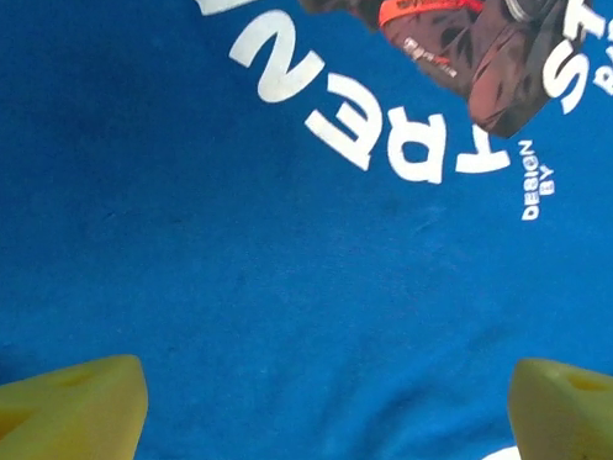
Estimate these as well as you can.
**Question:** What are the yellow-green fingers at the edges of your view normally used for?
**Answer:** Gripping and holding objects.

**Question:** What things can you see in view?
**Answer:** I can see blue fabric, white printed letters, part of a printed picture and two yellow-green gripper fingers.

**Question:** For the blue cloth seen at column 296, row 281 and the surface at column 558, row 377, how much farther from the camera is the first, in millimeters? Roughly is fine. Number only.
**Answer:** 92

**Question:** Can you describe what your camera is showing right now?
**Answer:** A blue piece of fabric with white lettering and part of a printed picture fills the view, with yellow-green gripper fingers at the lower corners.

**Question:** Tell me which of the surface at column 38, row 357 and the surface at column 290, row 216 is more distant from the lens.
**Answer:** surface at column 290, row 216

**Question:** From the viewpoint of this shot, is the surface at column 385, row 48 under 80 mm away?
**Answer:** No.

